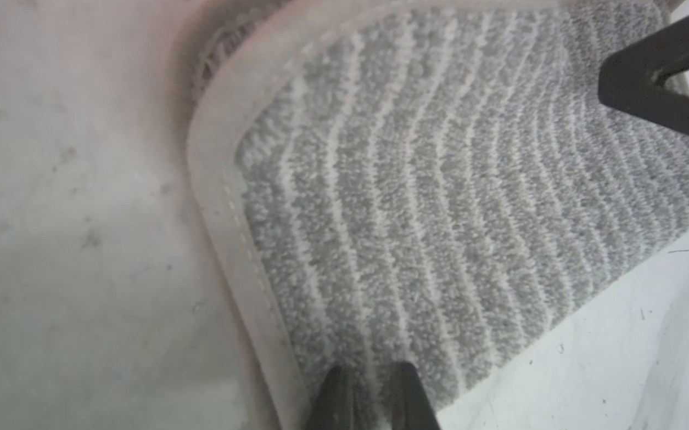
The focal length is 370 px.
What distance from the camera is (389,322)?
0.10m

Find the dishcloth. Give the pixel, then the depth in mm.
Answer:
(441, 181), 102 mm

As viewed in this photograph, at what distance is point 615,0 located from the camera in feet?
0.42

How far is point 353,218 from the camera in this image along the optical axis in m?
0.09

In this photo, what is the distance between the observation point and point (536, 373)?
0.466 feet

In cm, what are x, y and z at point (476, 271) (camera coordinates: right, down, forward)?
(3.9, 1.5, 10.9)

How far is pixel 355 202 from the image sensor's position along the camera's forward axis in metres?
0.09

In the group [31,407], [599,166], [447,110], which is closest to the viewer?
[31,407]

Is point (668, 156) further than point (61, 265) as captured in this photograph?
Yes

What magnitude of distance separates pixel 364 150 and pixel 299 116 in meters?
0.02

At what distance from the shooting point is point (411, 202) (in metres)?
0.10

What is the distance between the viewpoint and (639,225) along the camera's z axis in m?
0.14

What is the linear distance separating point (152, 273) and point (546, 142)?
0.392 feet

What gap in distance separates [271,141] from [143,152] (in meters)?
0.03

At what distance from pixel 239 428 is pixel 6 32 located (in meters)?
0.09

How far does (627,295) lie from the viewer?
0.558 feet

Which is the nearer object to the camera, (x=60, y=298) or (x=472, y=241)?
(x=60, y=298)

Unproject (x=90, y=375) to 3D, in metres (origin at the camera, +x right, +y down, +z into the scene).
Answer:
(-0.051, 0.030, 0.080)
